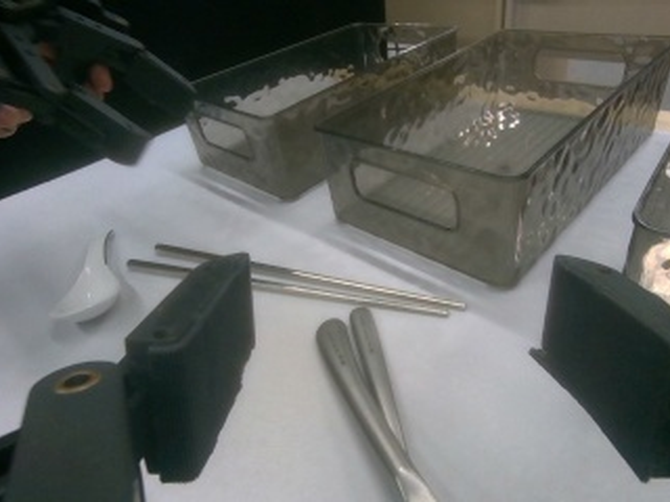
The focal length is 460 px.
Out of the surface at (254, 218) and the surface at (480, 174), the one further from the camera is the surface at (254, 218).
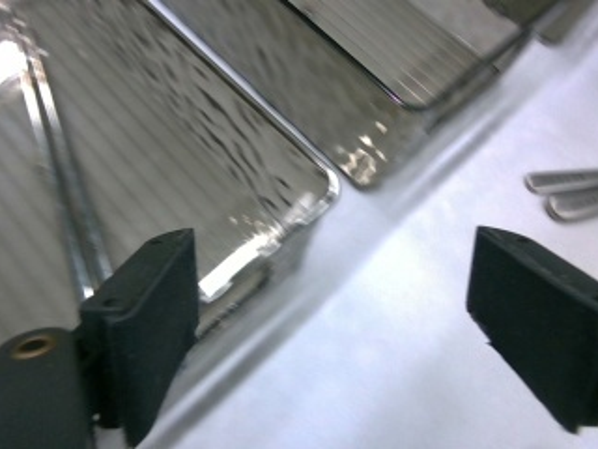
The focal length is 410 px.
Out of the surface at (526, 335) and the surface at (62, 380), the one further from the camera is the surface at (526, 335).
